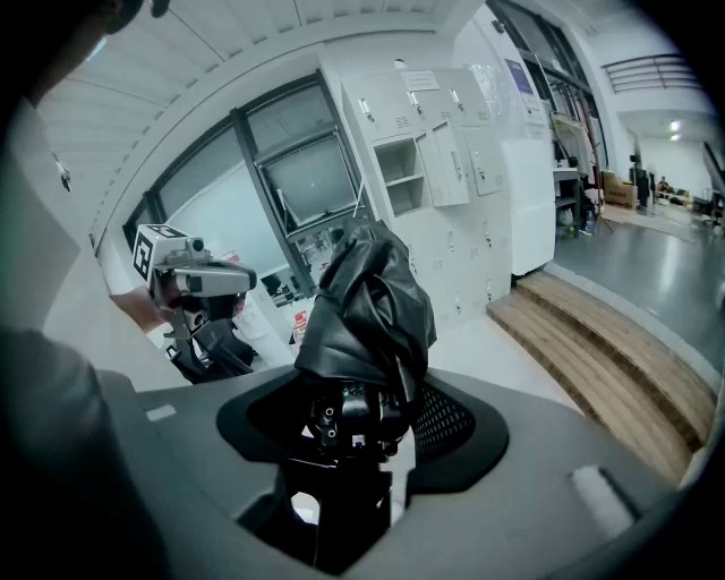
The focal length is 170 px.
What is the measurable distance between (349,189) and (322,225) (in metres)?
0.49

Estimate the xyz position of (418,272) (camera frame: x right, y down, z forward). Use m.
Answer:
(0.371, -0.092, 1.107)

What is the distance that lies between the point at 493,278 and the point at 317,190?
1839 millimetres

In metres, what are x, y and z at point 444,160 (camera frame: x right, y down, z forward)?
(0.417, -0.644, 0.709)

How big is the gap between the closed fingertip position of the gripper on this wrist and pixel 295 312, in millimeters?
1775

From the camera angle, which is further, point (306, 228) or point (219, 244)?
point (306, 228)

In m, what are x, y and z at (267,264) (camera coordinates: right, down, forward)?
(-1.064, -0.243, 1.767)

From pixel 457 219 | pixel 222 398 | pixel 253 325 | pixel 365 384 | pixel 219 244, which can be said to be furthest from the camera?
pixel 253 325

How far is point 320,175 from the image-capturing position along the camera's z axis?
1.54 meters

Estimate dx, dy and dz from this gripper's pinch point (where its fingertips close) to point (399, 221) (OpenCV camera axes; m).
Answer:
(0.222, -0.437, 0.860)

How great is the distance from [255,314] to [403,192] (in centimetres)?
157.5

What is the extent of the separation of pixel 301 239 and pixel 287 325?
923mm

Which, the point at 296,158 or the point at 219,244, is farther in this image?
the point at 296,158

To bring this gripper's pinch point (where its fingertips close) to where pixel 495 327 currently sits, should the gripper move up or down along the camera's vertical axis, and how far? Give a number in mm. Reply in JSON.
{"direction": "down", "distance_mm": 284}

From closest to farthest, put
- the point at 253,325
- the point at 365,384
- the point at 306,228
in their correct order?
the point at 365,384, the point at 253,325, the point at 306,228

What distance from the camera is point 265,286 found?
6.097 ft

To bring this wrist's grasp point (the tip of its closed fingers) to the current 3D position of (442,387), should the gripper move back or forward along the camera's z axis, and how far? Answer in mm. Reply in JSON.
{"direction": "back", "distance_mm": 34}

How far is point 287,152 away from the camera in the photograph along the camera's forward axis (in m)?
1.33

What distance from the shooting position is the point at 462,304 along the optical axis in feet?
4.08

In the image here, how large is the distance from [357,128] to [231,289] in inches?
44.89

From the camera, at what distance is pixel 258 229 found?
161.2 cm

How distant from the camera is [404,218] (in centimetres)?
96.1

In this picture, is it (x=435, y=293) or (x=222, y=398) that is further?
(x=435, y=293)

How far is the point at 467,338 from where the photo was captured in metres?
1.20

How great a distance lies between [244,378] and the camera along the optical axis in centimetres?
7.0

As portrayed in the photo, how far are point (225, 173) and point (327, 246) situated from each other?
1.43m

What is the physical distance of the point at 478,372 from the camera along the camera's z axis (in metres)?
0.95
